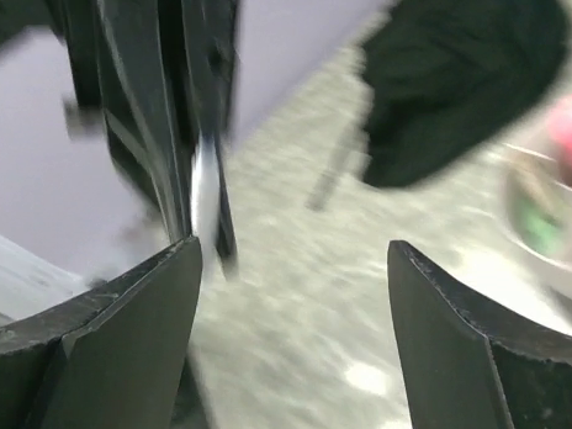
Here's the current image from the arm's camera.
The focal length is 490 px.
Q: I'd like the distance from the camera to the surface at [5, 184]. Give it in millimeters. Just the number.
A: 754
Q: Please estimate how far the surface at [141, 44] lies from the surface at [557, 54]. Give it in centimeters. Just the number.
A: 46.9
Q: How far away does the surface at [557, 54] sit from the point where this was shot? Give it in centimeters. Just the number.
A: 48.4
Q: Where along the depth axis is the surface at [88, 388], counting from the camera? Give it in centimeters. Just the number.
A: 7.3
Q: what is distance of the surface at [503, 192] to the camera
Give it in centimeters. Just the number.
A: 37.0
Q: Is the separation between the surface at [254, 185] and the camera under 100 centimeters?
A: Yep.
